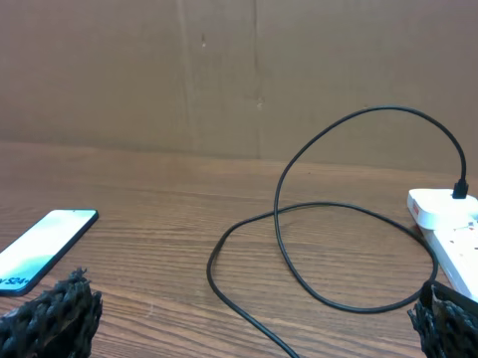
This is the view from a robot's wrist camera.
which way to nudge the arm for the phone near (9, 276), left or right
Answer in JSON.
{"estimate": "left"}
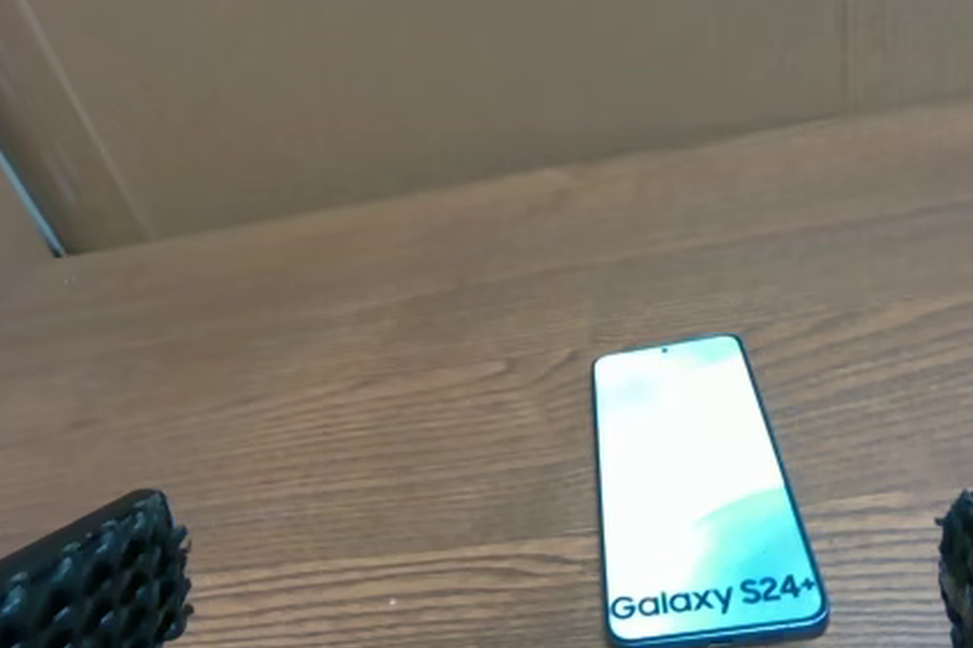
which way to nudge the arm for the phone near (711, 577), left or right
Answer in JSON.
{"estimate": "right"}
